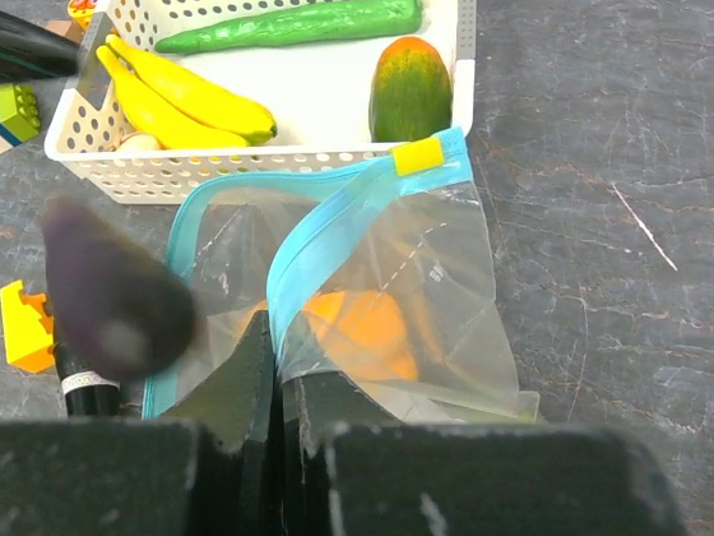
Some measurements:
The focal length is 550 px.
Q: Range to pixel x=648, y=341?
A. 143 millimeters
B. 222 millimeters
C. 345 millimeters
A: C. 345 millimeters
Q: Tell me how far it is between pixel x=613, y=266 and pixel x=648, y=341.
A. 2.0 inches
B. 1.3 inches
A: A. 2.0 inches
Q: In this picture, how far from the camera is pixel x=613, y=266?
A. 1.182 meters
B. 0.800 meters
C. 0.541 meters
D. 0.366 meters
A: D. 0.366 meters
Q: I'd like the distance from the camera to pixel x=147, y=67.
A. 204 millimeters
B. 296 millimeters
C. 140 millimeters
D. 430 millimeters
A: D. 430 millimeters
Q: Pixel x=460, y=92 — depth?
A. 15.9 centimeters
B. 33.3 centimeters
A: B. 33.3 centimeters
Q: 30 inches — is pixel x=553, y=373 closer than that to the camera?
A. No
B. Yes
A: B. Yes
